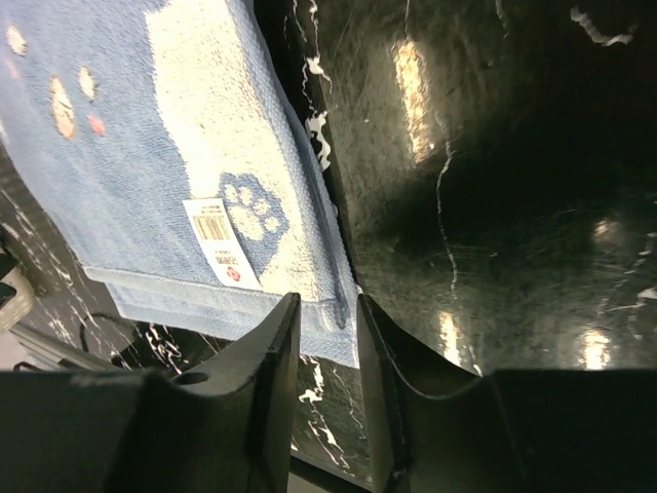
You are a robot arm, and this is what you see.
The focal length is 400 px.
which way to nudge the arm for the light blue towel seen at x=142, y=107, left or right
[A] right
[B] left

[B] left

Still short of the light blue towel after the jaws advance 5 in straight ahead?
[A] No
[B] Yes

[A] No

